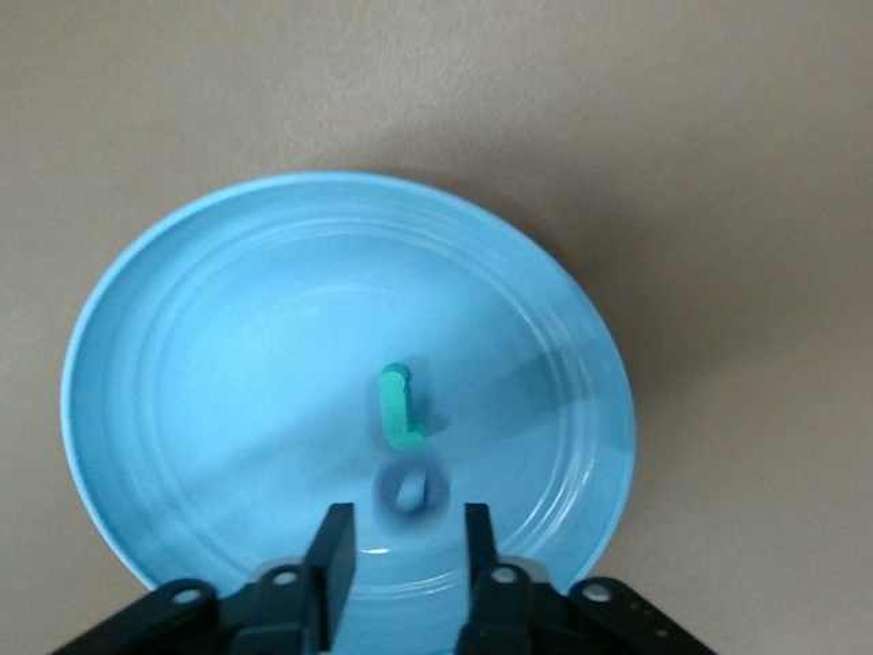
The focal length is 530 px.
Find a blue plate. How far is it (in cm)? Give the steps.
Position in the image: (178, 341)
Edges: (81, 312), (622, 508)
Span in pixels = √((622 - 81)² + (508 - 312)²) = 575 px
Actual span ≈ 19.0 cm
Distance = focal length × actual span / span in pixels = 530 × 19.0 / 575 = 17.5 cm
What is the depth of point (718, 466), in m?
0.213
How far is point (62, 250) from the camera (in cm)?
18.8
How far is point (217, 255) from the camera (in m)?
0.174
